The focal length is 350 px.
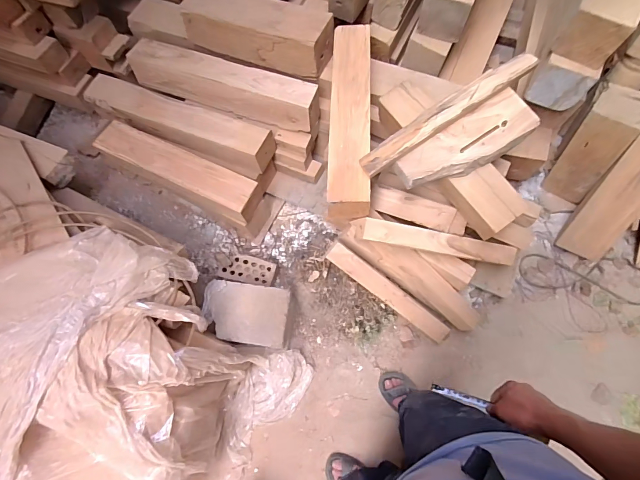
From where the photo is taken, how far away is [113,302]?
3.098 ft

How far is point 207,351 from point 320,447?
21.66 inches

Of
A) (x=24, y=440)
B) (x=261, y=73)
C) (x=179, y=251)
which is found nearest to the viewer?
(x=24, y=440)

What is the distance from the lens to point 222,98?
52.89 inches

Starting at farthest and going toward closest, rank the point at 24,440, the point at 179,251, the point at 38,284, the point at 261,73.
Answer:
the point at 261,73, the point at 179,251, the point at 38,284, the point at 24,440

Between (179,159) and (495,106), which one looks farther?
(179,159)

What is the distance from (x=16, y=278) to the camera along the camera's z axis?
954 mm

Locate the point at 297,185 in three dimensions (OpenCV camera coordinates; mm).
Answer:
(-92, -223, 1436)

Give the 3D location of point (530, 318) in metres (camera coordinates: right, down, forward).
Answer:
(0.797, 0.297, 1.335)

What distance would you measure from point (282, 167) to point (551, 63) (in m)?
0.93

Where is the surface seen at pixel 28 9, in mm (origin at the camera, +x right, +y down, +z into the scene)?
(-1090, -861, 1317)

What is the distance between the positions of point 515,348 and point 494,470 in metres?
1.06

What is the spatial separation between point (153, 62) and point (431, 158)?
113.1 centimetres

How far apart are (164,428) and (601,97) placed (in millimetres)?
1642

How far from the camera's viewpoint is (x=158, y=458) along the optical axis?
884 mm

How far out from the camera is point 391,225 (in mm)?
1081

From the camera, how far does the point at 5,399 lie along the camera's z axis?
83.7 centimetres

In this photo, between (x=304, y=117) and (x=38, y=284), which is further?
(x=304, y=117)

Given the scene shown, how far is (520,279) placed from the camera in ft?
4.53

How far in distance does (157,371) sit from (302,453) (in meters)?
0.63

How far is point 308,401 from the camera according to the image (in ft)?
4.20

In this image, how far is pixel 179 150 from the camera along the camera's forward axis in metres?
1.25
